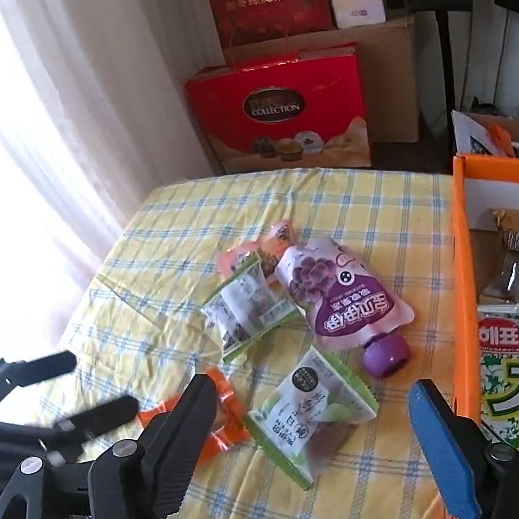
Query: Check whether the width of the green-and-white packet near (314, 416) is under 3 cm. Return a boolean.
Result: false
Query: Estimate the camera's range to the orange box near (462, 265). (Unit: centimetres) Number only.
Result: 17.4
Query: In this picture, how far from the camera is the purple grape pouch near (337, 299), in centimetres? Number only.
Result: 24.4
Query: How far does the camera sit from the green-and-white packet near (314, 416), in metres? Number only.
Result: 0.200
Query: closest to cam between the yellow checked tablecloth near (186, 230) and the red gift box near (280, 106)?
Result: yellow checked tablecloth
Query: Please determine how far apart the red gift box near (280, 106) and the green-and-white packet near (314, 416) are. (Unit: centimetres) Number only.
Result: 54.4
